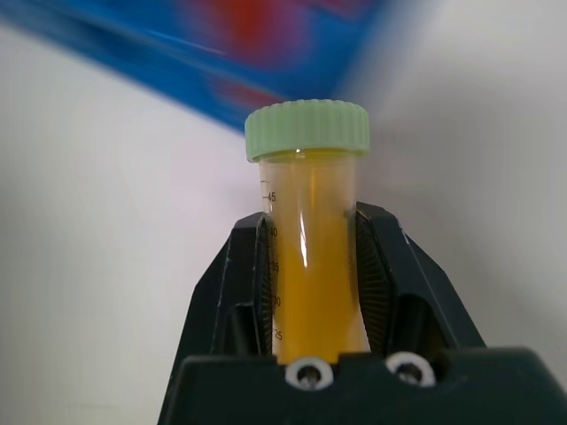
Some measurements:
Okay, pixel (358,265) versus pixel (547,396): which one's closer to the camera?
pixel (547,396)
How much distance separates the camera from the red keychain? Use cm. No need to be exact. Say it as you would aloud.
not in view
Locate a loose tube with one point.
(310,258)
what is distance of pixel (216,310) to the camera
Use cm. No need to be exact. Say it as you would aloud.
six centimetres
